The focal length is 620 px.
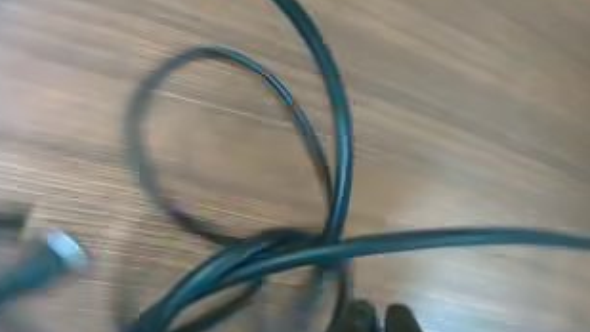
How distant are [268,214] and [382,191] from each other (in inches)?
3.82

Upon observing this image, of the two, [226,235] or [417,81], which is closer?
[226,235]

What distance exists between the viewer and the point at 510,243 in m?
0.533

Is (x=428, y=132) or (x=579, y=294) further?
(x=579, y=294)

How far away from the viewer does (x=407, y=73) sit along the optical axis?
1.662 feet

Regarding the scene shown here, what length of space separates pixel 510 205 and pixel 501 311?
9.3 cm

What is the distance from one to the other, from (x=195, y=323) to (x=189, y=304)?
0.040 ft

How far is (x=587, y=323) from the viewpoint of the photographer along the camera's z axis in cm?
56.4

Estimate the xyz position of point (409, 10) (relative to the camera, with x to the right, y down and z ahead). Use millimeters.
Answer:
(99, -134, 517)

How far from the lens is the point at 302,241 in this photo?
17.36 inches

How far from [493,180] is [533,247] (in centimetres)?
7.5

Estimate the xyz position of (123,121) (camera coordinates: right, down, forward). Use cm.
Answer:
(-10.4, -2.8, 39.7)

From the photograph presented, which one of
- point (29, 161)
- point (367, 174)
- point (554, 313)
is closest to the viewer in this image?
point (29, 161)

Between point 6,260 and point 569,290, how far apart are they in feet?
1.508

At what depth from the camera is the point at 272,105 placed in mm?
444

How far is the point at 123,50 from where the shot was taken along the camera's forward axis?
1.322ft

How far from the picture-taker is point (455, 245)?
0.503 m

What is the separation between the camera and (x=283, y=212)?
0.438 metres

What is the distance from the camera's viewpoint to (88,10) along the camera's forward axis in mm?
397

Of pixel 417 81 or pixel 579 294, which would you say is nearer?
pixel 417 81

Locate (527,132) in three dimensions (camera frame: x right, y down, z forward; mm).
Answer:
(221, -31, 564)

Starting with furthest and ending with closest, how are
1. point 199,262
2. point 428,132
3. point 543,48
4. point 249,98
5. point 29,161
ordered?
point 543,48 → point 428,132 → point 249,98 → point 199,262 → point 29,161

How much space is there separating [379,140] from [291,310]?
145 mm
